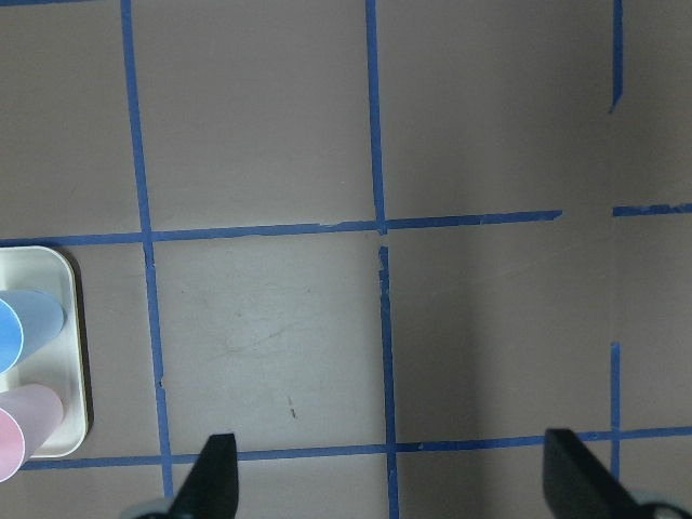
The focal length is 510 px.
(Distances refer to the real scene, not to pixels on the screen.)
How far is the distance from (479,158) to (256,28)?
0.253 m

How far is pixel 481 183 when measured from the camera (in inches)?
20.14

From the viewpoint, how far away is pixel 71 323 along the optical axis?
0.518 metres

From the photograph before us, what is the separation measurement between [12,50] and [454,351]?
53.4cm

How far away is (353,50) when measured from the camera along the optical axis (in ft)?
1.621

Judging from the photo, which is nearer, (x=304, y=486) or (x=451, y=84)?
(x=451, y=84)

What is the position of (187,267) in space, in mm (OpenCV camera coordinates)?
(-171, 9, 518)

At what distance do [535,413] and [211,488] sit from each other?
49.0cm

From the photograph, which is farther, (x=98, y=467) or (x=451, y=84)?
(x=98, y=467)

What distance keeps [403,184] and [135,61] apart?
0.289 metres

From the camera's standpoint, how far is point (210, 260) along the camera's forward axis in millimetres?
517

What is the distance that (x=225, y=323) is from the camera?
52.5cm

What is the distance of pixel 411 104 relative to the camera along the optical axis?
1.644 ft

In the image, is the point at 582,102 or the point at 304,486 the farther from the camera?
the point at 304,486

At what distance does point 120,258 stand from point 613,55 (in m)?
0.535

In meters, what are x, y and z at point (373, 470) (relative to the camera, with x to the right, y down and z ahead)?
(0.021, 0.228, 0.545)

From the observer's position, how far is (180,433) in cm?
53.8

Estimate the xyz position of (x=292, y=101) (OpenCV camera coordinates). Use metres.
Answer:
(-0.061, -0.156, 0.499)

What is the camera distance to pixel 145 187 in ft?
1.666

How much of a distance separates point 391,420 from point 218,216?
0.918ft

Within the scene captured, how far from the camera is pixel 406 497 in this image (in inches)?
21.61
